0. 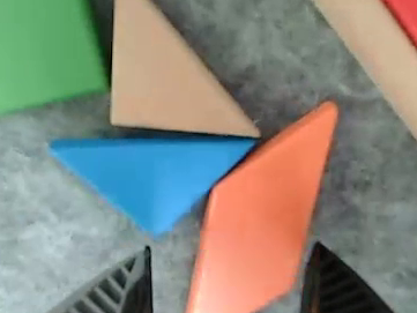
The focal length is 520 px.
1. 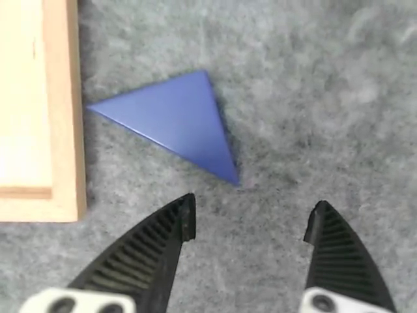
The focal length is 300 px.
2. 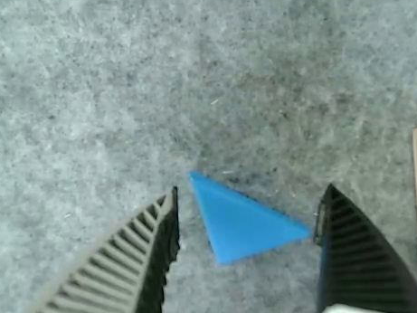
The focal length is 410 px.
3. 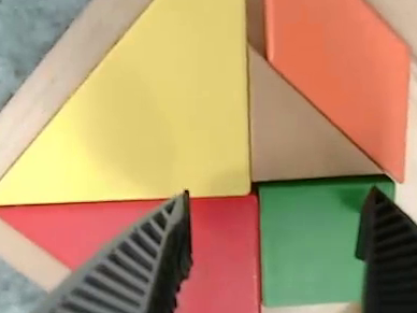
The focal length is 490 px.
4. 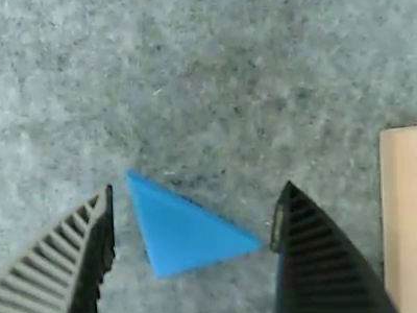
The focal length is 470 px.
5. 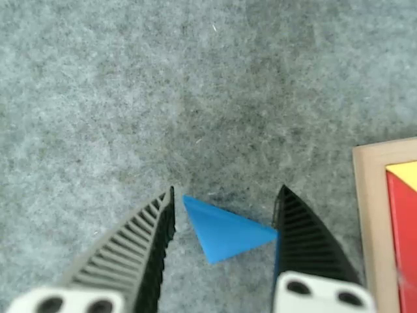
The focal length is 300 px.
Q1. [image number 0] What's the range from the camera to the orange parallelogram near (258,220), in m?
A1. 0.123

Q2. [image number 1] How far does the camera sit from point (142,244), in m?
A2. 0.094

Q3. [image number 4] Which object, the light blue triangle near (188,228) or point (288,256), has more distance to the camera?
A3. light blue triangle near (188,228)

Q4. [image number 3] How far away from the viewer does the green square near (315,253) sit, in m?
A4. 0.124

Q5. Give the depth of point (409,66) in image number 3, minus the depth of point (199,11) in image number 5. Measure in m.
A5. -0.025

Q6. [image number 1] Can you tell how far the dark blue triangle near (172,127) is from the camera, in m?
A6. 0.118

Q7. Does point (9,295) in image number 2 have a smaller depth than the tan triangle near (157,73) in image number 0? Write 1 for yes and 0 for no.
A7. 0

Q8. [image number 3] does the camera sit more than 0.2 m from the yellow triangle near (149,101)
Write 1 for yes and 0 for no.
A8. 0

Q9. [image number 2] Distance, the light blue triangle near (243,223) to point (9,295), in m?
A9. 0.083

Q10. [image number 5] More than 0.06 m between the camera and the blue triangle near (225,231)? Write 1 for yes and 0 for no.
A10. 1

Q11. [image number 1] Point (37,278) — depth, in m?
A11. 0.136

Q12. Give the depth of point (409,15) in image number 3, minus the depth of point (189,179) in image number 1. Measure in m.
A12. -0.027

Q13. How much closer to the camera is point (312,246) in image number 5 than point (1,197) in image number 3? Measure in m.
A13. 0.034

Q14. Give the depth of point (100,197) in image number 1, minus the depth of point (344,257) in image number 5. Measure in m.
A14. 0.046

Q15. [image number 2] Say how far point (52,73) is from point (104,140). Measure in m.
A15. 0.028

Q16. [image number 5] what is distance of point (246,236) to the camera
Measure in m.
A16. 0.130

